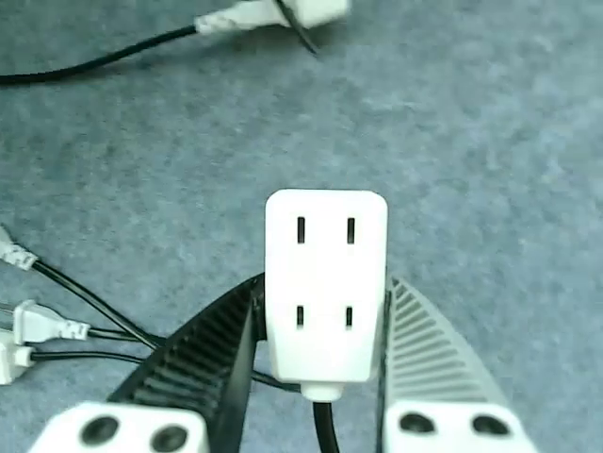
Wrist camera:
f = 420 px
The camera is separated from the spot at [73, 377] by 26.0 centimeters.
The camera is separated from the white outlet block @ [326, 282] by 11.6 centimeters.
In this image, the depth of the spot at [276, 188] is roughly 21.3 centimeters.
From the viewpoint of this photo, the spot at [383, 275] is 11.6 centimeters away.
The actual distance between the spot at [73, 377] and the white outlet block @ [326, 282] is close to 21.8 centimeters.
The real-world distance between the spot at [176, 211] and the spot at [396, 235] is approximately 11.4 centimeters.
